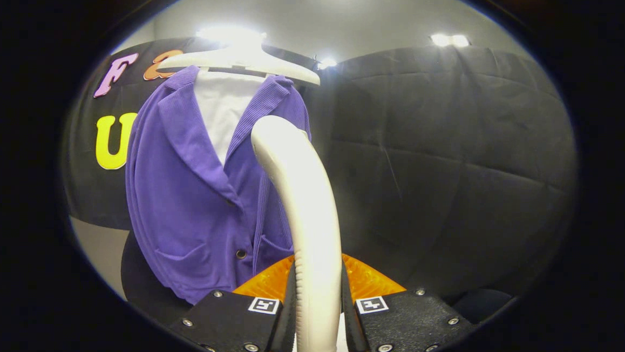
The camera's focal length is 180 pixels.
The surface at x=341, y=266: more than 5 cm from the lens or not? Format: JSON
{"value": true}

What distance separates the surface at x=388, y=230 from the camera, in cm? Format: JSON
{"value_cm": 62.6}

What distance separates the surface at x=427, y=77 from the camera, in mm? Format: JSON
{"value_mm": 467}

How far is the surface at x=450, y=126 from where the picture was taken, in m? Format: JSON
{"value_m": 0.429}

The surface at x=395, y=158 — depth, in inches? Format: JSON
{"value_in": 24.5}

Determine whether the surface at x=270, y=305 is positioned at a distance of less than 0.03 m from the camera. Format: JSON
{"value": false}

